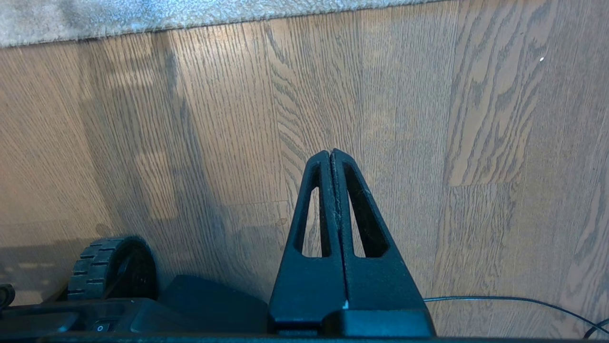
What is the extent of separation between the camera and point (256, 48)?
1.352 feet

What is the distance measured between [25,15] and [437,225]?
25.73 inches

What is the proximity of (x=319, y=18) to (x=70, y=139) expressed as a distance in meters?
0.413

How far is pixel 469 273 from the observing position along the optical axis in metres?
0.553

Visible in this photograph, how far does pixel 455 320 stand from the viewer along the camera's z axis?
1.958 ft

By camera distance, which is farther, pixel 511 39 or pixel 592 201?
pixel 592 201

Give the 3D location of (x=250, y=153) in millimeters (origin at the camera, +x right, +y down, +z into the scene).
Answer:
(-84, -32, 473)

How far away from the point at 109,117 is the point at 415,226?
50.8cm

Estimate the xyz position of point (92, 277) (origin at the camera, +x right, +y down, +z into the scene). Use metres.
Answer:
(-0.297, 0.144, 0.427)

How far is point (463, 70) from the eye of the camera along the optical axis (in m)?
0.417

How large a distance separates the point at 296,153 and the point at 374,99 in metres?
0.138

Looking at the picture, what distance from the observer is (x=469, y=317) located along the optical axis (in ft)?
1.950

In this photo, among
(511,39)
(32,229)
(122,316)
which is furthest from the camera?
(32,229)

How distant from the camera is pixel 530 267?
1.816 feet

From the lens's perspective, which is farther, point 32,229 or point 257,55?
point 32,229

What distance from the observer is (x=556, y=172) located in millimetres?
482

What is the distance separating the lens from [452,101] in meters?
0.433

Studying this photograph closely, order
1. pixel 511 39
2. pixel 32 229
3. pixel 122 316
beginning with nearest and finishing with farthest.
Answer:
pixel 122 316
pixel 511 39
pixel 32 229

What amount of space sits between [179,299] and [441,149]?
1.537ft

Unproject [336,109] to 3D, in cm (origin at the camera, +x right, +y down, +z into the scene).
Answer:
(4.5, -9.4, 44.2)

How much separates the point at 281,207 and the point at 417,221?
22.8 cm

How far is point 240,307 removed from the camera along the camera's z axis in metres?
0.525

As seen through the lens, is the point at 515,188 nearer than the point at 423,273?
Yes
